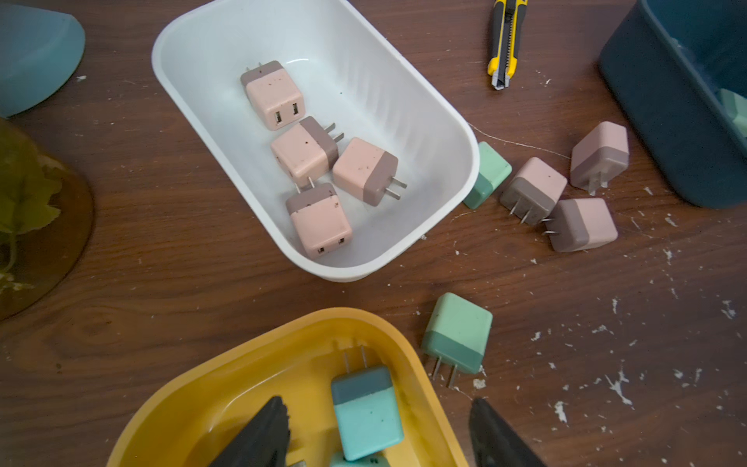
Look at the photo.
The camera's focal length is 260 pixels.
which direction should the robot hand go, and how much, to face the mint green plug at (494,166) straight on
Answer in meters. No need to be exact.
right by 0.11 metres / up by 0.05 metres
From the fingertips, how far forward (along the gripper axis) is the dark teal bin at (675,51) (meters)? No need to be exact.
approximately 0.24 metres
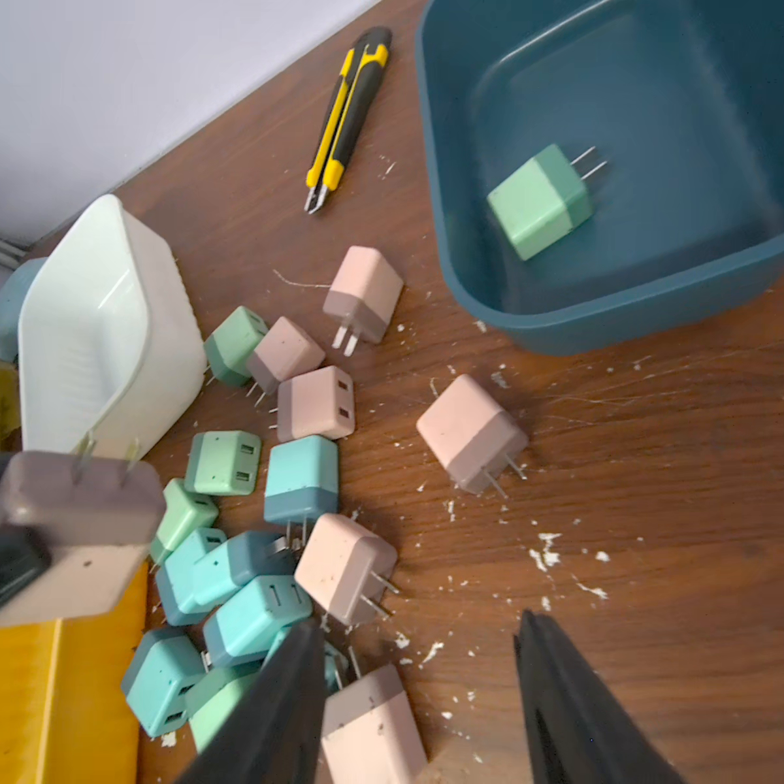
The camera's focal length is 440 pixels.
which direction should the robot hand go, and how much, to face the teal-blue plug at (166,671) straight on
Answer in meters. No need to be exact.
left by 0.16 metres / down by 0.19 metres
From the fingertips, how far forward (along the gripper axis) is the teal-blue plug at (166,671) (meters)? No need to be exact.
approximately 0.12 metres
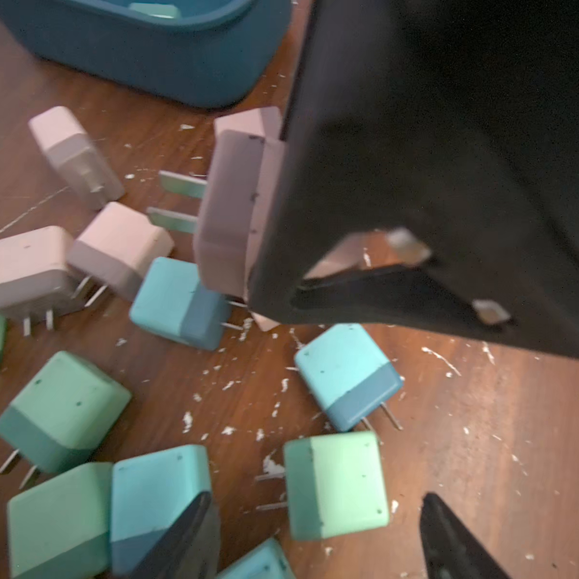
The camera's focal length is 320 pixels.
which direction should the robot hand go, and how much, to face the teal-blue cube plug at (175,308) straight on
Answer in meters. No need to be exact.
left by 0.08 metres / up by 0.01 metres
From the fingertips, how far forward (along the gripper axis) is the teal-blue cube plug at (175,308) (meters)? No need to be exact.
approximately 0.10 metres
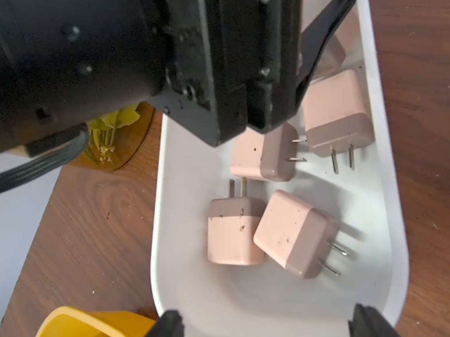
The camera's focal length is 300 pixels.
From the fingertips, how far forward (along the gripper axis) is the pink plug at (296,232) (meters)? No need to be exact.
approximately 0.09 metres
